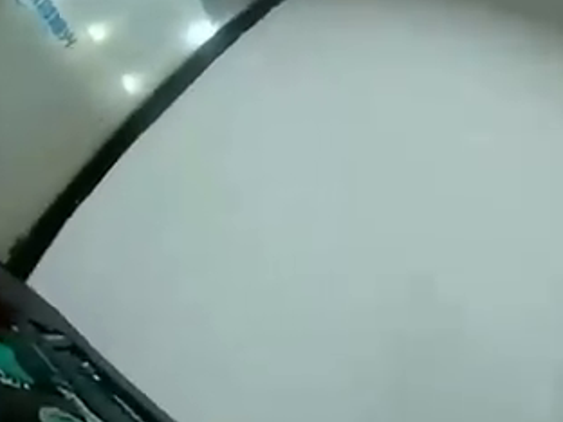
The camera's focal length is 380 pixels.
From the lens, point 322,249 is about 72 centimetres away.
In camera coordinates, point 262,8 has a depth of 131 centimetres.
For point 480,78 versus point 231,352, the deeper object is point 480,78.
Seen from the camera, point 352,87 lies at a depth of 97 centimetres.
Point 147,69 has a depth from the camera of 102 centimetres.
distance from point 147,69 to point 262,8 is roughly 56 centimetres
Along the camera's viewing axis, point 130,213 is 87 centimetres out.
